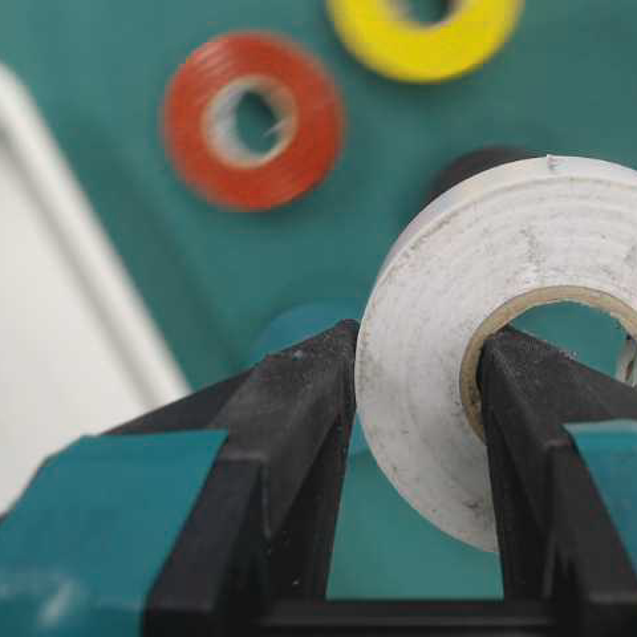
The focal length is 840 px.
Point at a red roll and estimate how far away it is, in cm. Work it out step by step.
Location: (235, 65)
Endpoints: (184, 64), (319, 179)
Span in the image = sqrt((319 - 184)^2 + (179 - 64)^2) = 177 px
True span ≈ 7.6 cm
Depth = focal length * true span / span in the image = 840 * 7.6 / 177 = 36.1 cm
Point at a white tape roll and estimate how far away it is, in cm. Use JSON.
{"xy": [530, 232], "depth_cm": 13.3}
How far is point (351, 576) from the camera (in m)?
0.41
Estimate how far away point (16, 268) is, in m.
0.40
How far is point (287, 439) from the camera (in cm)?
9.9
